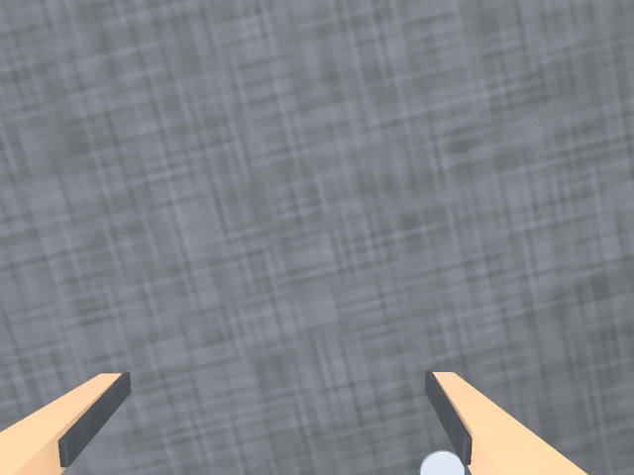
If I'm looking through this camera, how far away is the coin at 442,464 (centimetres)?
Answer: 21.3
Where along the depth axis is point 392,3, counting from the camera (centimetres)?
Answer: 18.8
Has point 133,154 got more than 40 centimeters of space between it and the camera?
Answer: no
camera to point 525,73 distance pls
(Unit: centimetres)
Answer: 19.3
